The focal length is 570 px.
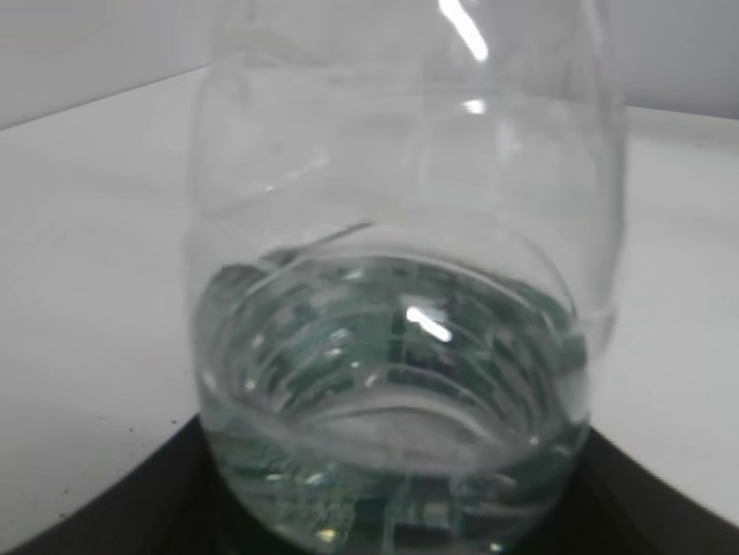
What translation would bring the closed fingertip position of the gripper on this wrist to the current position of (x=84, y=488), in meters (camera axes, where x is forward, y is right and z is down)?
(0.045, -0.084, 0.035)

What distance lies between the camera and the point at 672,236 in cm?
33.4

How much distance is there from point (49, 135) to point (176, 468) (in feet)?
1.28

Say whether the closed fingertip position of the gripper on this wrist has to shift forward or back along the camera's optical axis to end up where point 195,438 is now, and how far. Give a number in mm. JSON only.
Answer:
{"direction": "back", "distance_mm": 27}

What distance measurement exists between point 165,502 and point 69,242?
0.24m

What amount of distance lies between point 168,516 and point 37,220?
0.27 meters

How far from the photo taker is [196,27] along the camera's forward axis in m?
0.58

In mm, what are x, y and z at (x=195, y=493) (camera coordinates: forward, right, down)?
(85, -26, 35)

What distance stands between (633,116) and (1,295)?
53.3 centimetres

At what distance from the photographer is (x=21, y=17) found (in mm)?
407

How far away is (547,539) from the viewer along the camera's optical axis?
0.10m

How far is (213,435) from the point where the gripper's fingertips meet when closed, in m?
0.04

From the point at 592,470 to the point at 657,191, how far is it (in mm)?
357

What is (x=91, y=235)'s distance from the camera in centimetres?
29.1

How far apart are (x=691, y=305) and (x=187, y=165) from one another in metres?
0.30

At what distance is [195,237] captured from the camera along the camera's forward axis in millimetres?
293

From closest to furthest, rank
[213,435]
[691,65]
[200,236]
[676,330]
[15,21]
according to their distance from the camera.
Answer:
[213,435], [676,330], [200,236], [15,21], [691,65]

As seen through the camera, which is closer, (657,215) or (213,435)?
(213,435)

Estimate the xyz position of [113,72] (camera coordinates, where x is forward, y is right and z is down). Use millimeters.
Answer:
(496, -222, -161)

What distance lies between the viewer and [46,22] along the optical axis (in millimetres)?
426

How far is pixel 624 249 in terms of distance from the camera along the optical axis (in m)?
0.32

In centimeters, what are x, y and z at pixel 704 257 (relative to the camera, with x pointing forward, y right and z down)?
(31.4, 18.4, -0.1)

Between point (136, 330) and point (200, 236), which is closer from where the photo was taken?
point (136, 330)

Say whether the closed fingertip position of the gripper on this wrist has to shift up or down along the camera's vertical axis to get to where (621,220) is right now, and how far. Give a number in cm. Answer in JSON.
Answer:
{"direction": "up", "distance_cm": 5.5}

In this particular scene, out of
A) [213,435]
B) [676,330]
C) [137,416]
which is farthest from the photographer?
[676,330]

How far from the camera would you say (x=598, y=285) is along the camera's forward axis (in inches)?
11.09
